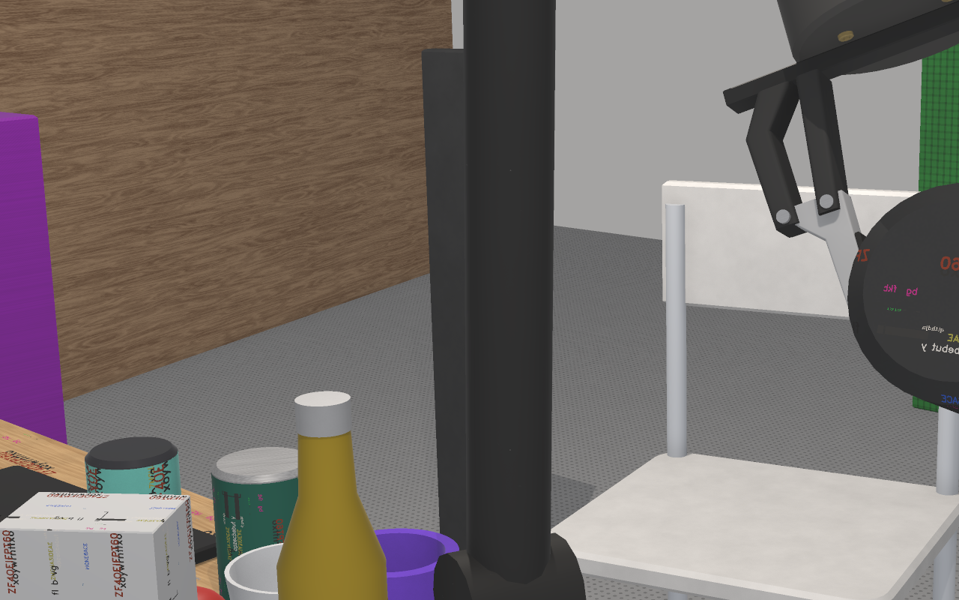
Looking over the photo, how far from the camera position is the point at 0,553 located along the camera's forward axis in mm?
870

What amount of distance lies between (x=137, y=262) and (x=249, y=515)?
3570 mm

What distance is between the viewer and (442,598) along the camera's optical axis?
2.889 ft

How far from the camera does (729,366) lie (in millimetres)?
4504

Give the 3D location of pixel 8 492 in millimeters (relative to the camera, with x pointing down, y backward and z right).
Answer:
(169, -1395, -415)

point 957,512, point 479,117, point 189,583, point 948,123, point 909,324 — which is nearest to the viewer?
point 909,324

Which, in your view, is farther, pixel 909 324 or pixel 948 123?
pixel 948 123

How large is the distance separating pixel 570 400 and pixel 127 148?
1456mm

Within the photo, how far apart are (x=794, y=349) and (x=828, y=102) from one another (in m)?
4.24

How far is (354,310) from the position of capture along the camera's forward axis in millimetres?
5373

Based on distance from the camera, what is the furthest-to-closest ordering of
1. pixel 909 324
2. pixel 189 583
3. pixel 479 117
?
pixel 189 583 > pixel 479 117 > pixel 909 324

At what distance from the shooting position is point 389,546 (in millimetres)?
1166

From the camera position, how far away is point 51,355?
88.63 inches

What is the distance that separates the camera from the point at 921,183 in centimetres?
391.6

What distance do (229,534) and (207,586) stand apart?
0.10 metres

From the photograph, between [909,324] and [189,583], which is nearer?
[909,324]

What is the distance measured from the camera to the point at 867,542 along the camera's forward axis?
1.90 meters

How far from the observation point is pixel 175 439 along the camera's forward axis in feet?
13.04

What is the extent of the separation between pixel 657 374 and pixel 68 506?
3.62m

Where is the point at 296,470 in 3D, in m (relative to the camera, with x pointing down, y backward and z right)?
(0.121, -1.120, -0.130)

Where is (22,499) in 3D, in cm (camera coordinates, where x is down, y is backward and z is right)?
(17.3, -137.4, -39.7)

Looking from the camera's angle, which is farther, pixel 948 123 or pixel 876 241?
pixel 948 123

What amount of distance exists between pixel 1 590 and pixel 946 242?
613 mm
